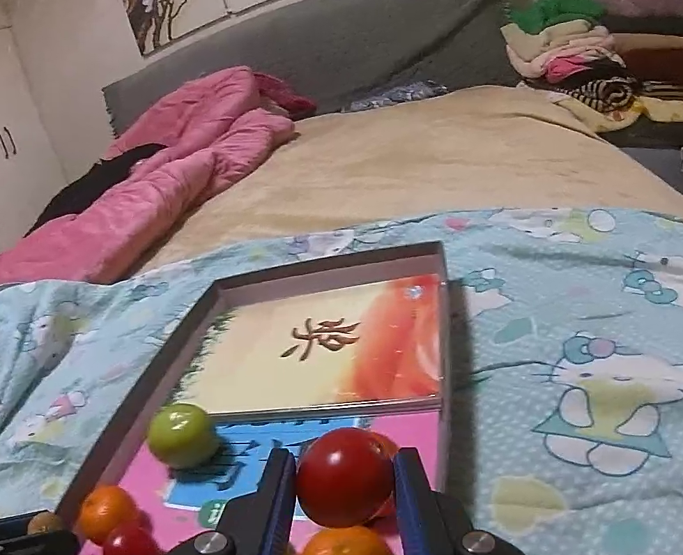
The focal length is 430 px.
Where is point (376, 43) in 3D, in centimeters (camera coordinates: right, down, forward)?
(15.4, -108.7, 175.7)

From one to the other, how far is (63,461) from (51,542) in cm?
15.7

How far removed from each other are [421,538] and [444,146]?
2.633 feet

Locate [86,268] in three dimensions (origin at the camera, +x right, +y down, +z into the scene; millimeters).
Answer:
(-382, -27, 565)

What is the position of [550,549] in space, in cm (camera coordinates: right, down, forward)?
(9.1, 11.2, 13.9)

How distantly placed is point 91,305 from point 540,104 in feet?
3.439

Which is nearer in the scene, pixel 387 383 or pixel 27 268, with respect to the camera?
pixel 387 383

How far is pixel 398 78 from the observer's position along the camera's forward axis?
1.795 metres

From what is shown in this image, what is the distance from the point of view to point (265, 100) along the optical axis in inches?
68.28

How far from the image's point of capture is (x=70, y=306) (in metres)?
0.492

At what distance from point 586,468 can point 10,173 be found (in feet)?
9.873

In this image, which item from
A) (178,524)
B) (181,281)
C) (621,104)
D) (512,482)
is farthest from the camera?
(621,104)

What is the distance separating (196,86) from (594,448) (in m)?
1.944

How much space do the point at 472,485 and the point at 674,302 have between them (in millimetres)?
211

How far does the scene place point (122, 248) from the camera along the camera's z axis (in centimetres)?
64.2

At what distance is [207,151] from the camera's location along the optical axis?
1.046 meters

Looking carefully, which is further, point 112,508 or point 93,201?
point 93,201

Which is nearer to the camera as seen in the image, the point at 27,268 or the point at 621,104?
the point at 27,268

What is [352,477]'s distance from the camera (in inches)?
4.11

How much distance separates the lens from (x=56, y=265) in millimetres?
563

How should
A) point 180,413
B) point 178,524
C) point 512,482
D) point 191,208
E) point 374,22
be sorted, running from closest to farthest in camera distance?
point 512,482, point 178,524, point 180,413, point 191,208, point 374,22

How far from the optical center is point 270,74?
1908mm

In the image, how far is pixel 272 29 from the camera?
5.998ft
